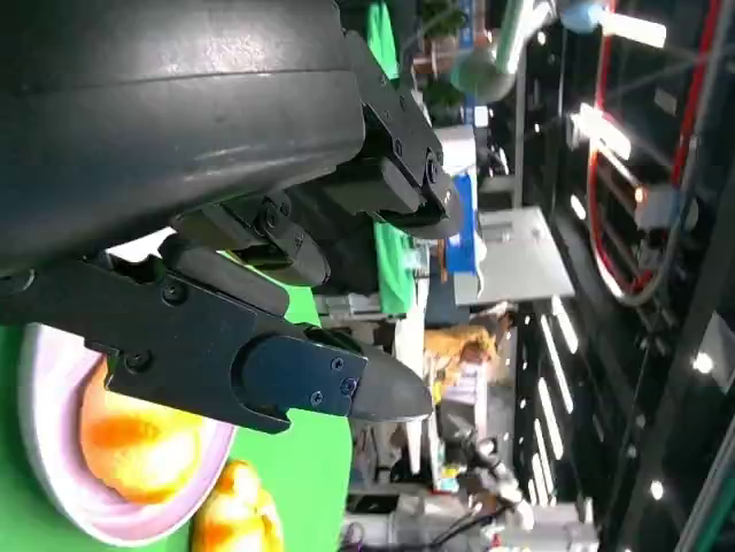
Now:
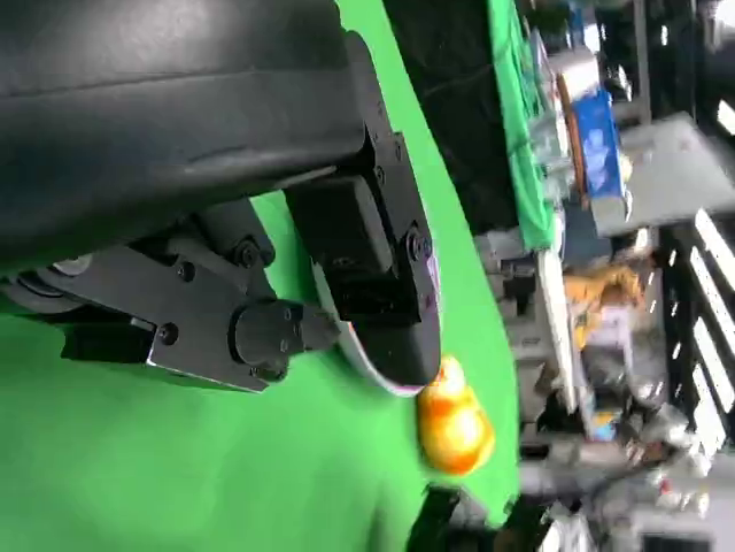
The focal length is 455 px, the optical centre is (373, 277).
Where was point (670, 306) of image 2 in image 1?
[521, 363]
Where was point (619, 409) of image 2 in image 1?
[464, 464]
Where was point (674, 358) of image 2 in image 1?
[521, 409]
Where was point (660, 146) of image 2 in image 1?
[517, 231]
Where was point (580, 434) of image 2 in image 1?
[428, 485]
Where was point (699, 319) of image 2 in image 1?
[543, 378]
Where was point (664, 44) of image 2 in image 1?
[536, 135]
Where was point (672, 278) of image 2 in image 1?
[525, 338]
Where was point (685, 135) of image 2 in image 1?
[536, 225]
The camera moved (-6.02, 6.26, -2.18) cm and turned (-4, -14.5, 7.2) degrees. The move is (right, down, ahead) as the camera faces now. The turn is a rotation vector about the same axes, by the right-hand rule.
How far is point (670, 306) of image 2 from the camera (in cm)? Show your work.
Same point in image 1: (521, 363)
Lens distortion: small
Without the rotation = (521, 363) rotated by (4, 14.5, -7.2) degrees = (670, 310)
Shift in y = 310 - 306 = 4 px, too small to triangulate
Depth ≈ 519.6 cm
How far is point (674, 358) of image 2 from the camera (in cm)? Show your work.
Same point in image 1: (521, 409)
Lens distortion: small
Without the rotation = (521, 409) rotated by (4, 14.5, -7.2) degrees = (675, 361)
Shift in y = 361 - 358 = 3 px, too small to triangulate
Depth ≈ 512.8 cm
